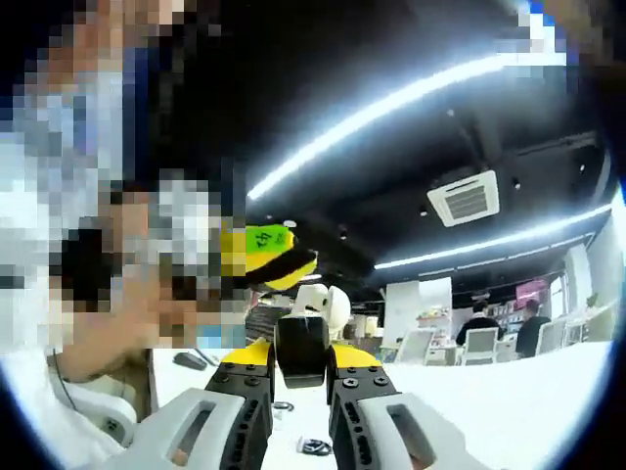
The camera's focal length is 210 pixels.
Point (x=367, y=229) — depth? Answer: Looks like 131.8 in.
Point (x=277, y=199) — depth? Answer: Looks like 121.9 in.
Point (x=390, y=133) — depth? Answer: Looks like 68.1 in.
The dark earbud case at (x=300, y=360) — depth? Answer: Looks like 3.7 in.
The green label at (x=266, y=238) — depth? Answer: Looks like 5.0 in.
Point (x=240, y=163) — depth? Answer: Looks like 99.1 in.
